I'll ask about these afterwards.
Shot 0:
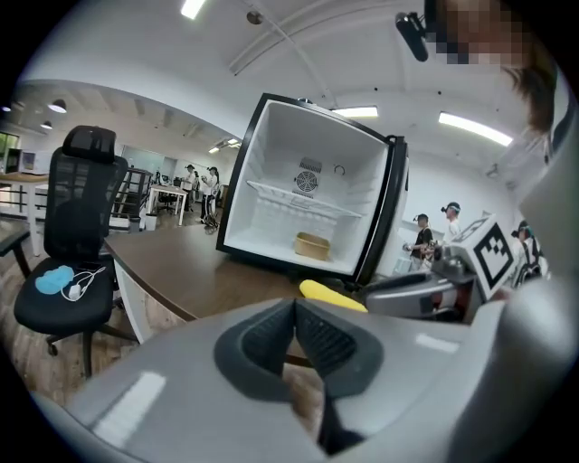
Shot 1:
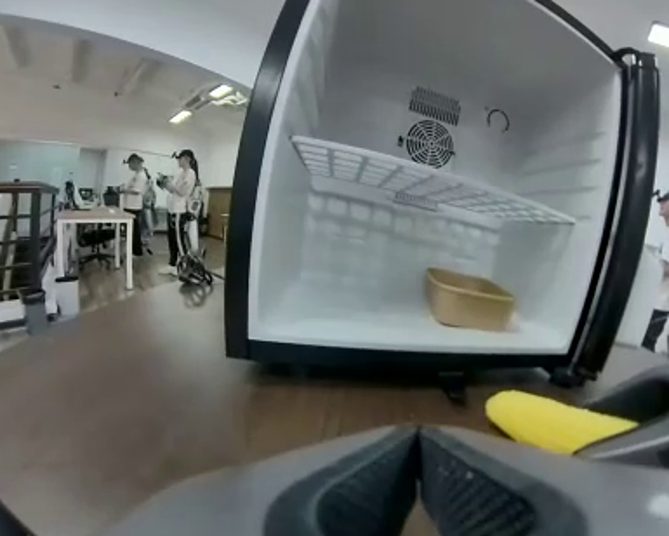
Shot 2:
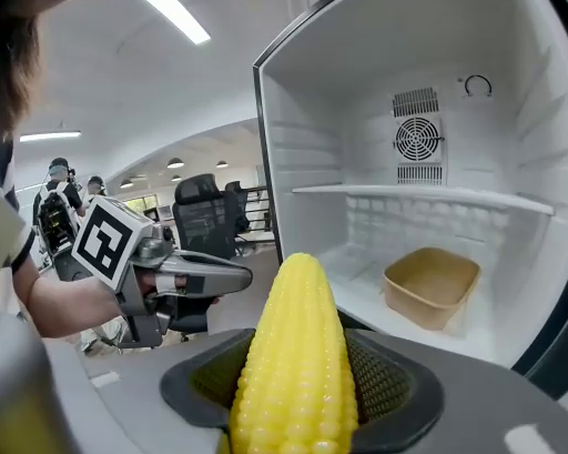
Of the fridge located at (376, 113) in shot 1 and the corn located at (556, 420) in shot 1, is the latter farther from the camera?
nope
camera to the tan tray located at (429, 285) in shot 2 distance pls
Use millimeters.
215 millimetres.
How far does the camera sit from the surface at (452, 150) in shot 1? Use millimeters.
Roughly 404 millimetres.
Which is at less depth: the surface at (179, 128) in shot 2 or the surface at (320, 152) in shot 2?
Looks like the surface at (320, 152) in shot 2.
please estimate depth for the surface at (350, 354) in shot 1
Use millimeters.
I'd estimate 242 millimetres.
